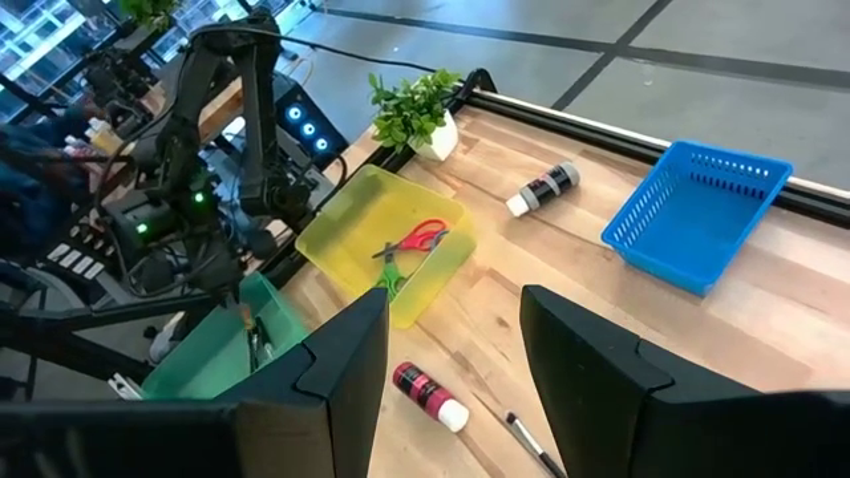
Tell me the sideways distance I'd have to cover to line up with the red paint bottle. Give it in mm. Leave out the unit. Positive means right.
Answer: -11
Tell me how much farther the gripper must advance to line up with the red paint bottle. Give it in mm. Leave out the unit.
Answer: 295
